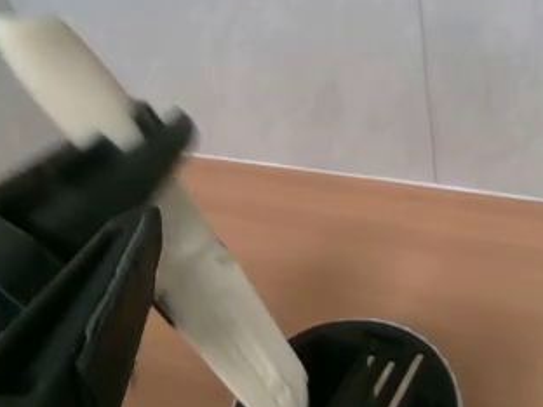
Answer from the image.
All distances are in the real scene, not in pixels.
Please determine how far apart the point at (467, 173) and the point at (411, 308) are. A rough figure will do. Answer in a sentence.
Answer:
The 3D distance between the point at (467, 173) and the point at (411, 308) comes to 10 inches.
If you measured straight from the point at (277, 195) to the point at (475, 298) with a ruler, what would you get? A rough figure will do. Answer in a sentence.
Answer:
The point at (475, 298) lies at a distance from the point at (277, 195) of about 15 inches.
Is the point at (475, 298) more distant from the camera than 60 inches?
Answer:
No
